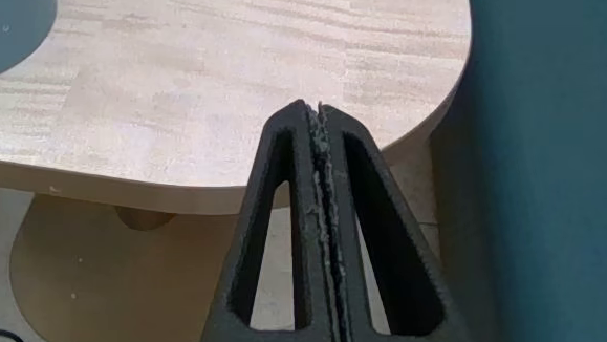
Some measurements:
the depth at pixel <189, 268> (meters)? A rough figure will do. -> About 1.06 meters
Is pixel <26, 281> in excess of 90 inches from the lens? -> No
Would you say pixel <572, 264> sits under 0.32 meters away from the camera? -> No
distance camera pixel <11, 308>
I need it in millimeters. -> About 977 millimeters
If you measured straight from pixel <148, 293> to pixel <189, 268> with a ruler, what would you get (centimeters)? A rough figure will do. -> About 8 centimeters
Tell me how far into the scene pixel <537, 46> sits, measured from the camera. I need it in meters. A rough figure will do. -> About 0.83 meters
